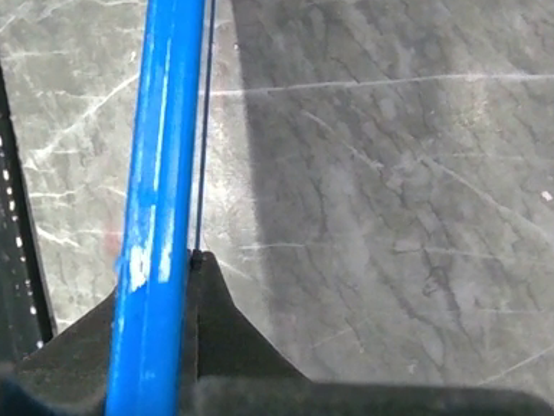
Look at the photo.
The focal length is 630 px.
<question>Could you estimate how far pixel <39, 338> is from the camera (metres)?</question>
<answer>Approx. 0.337 m</answer>
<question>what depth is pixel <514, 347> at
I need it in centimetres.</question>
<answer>Approx. 26.3 cm</answer>
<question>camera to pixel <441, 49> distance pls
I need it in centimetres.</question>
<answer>Approx. 28.2 cm</answer>
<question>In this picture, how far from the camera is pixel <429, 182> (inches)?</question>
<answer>Approx. 11.0 in</answer>
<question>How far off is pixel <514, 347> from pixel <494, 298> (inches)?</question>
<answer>Approx. 0.8 in</answer>
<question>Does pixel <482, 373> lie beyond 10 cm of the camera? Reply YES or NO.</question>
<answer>YES</answer>
